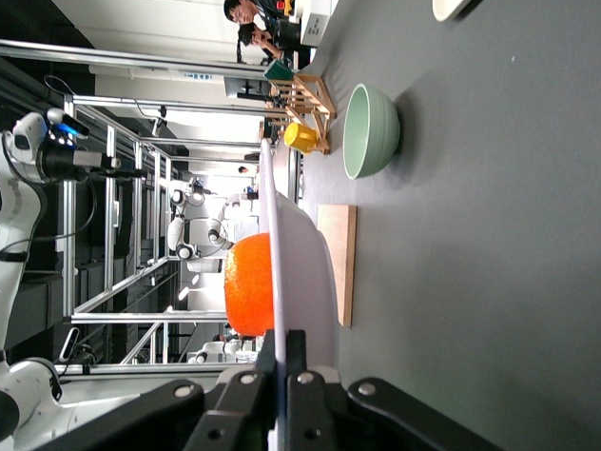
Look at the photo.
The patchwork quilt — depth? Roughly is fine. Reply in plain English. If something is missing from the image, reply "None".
None
What distance separates the surface at (401, 100) from the camera? Roughly is fine. Reply in plain English.
Estimated at 0.51 meters.
What's the z-distance of the surface at (517, 237) from the camera? Roughly is fine. Reply in plain English.
0.28 meters from the camera.
Is an orange visible?
yes
Locate a plate and estimate the distance from the camera (m). If something is missing from the image, reply "None".
(309, 273), 0.19 meters
